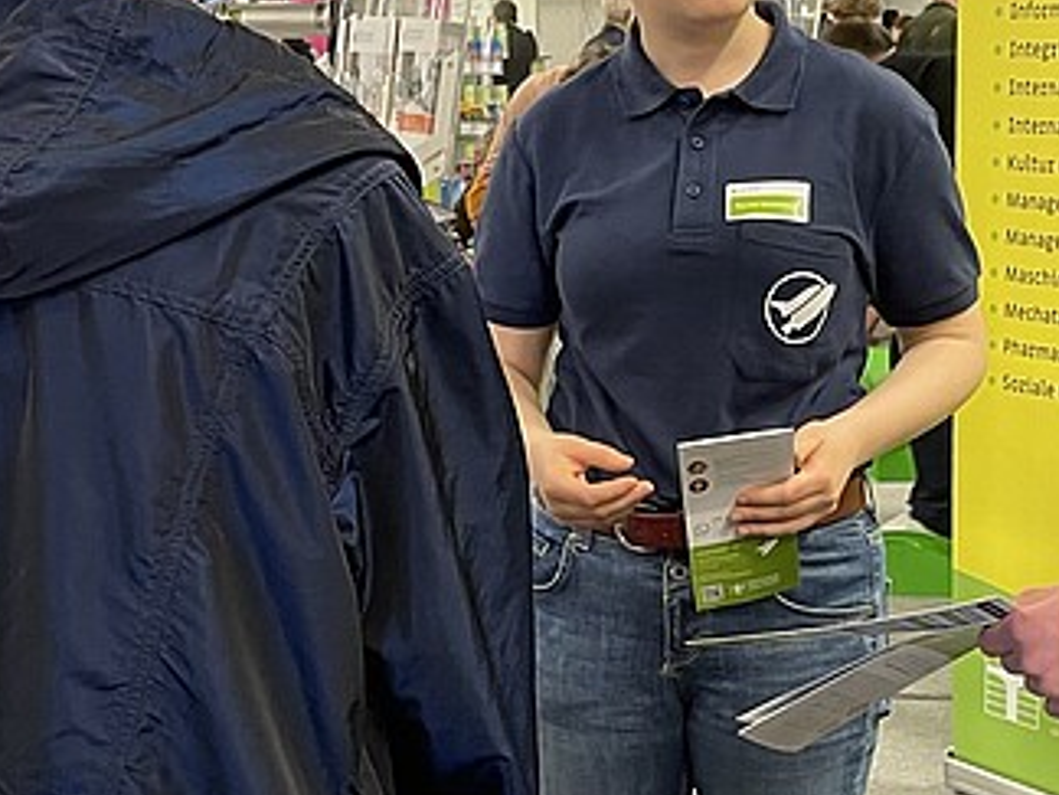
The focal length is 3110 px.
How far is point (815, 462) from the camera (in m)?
2.66
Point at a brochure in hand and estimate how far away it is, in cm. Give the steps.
Location: (867, 672)
Edges: (740, 721), (1011, 606)
Span in the image = √((1011 - 740)² + (721 - 606)²) = 294 px
True span ≈ 20.1 cm
Depth = focal length × true span / span in the image = 3110 × 20.1 / 294 = 212.6 cm
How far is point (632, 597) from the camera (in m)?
2.73
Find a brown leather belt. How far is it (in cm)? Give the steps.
Location: (674, 521)
Edges: (616, 538), (867, 495)
Span in the image = √((867 - 616)² + (538 - 495)²) = 255 px
True span ≈ 22.0 cm
Depth = focal length × true span / span in the image = 3110 × 22.0 / 255 = 268.3 cm
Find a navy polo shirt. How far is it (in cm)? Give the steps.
Location: (720, 243)
Edges: (485, 302), (949, 178)
Span in the image = √((949 - 485)² + (302 - 178)²) = 480 px
True span ≈ 42.1 cm
Depth = focal length × true span / span in the image = 3110 × 42.1 / 480 = 272.8 cm
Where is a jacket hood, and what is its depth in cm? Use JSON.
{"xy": [44, 129], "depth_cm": 163.0}
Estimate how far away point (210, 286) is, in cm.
163.8
